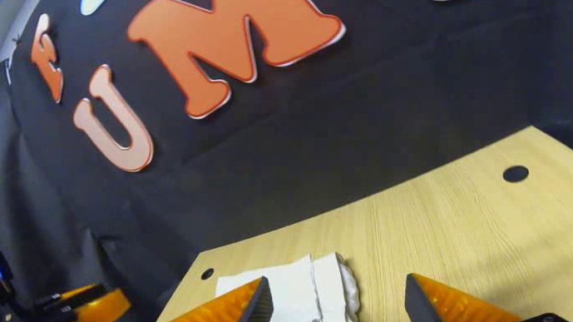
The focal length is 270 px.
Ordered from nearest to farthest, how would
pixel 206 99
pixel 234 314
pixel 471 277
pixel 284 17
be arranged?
pixel 234 314 → pixel 471 277 → pixel 284 17 → pixel 206 99

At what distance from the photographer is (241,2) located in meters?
0.38

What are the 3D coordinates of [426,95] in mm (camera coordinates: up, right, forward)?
(145, 260, 440)

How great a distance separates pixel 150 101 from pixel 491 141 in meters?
0.78

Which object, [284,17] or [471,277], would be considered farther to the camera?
[284,17]

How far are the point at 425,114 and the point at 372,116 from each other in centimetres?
10.8

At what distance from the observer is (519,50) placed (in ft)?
1.09

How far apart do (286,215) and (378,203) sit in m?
0.24

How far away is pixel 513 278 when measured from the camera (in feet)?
0.70

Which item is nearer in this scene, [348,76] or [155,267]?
[348,76]

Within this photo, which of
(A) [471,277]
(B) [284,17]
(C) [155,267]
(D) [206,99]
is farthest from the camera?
(C) [155,267]

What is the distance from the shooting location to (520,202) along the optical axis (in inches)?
11.99

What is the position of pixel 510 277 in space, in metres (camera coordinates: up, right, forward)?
(-0.172, 0.278, 0.218)

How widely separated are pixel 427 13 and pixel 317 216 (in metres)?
0.58

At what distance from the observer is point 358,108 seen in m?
0.48

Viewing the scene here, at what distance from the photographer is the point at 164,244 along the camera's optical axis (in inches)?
32.20

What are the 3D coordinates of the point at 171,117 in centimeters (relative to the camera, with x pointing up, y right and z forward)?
(10.7, -25.7, 54.6)

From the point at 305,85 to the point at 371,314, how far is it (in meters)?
0.45

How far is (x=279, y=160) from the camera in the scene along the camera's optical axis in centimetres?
57.3

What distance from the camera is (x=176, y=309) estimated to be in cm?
58.0

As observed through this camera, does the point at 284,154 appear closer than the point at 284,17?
No

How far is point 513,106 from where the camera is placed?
410 mm

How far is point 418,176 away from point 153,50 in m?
0.66
